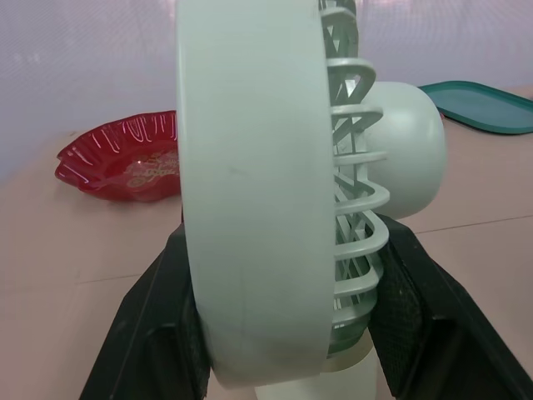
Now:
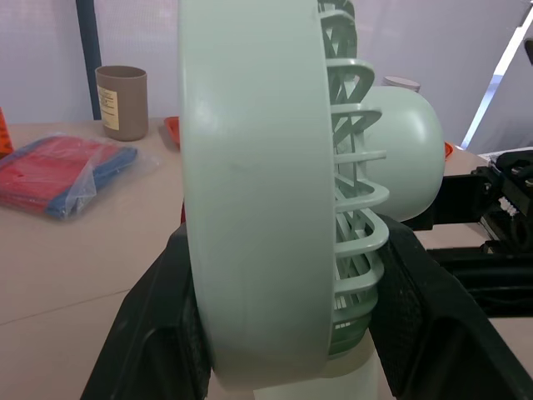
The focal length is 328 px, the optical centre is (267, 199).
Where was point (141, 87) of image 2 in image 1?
hidden
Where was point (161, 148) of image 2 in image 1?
hidden
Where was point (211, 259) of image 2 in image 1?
moved
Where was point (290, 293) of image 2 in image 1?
moved
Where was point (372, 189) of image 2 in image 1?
on the gripper
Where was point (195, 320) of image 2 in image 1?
on the gripper
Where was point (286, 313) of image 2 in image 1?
moved
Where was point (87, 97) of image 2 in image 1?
hidden
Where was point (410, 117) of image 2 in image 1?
moved
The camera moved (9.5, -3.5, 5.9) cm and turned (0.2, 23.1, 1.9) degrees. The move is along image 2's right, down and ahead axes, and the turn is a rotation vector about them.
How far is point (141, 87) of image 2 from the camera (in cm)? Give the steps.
Same point in image 1: hidden, so can't triangulate
Estimated depth ≈ 47.0 cm
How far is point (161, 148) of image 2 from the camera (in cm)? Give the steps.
Same point in image 1: hidden, so can't triangulate
Estimated depth ≈ 50.1 cm
